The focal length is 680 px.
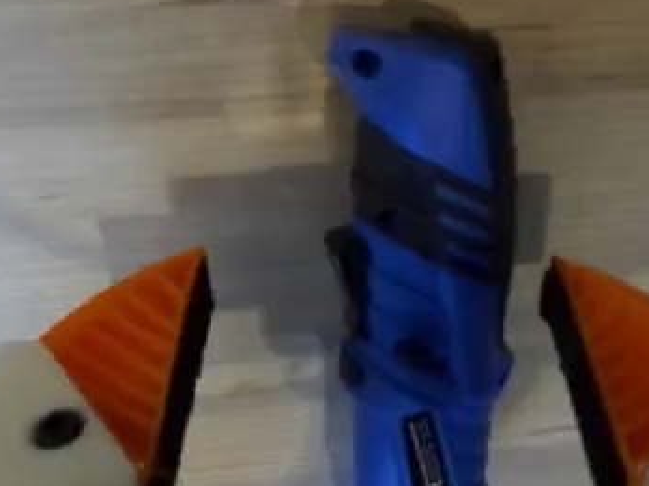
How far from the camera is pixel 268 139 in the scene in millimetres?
202

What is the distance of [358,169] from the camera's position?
0.185 metres

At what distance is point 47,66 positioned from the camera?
0.188 meters

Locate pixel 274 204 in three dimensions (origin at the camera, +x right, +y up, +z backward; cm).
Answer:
(-1.5, 1.2, -21.2)

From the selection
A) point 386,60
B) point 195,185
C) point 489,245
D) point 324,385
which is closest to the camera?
point 386,60

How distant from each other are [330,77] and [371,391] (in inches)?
3.69

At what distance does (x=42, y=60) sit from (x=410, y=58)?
0.098m

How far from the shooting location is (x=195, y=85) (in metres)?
0.193

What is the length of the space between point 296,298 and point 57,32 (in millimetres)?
104

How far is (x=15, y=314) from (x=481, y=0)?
17.0 centimetres

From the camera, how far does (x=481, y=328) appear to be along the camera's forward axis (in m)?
0.192

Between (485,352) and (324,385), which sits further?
(324,385)

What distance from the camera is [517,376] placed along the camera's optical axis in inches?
9.98

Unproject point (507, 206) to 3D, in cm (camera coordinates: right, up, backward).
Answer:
(5.0, 1.0, -18.2)

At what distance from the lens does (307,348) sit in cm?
23.8

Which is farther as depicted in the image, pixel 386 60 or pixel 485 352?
pixel 485 352

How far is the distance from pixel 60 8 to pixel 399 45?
0.291 ft

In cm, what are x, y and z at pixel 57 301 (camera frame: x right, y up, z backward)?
(-8.3, -1.9, -22.2)

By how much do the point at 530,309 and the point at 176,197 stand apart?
0.127 m

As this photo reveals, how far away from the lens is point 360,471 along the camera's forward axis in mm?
233

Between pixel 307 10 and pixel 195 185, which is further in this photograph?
pixel 195 185

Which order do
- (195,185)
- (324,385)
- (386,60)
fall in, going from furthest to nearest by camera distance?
1. (324,385)
2. (195,185)
3. (386,60)

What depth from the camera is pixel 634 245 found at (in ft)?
0.756
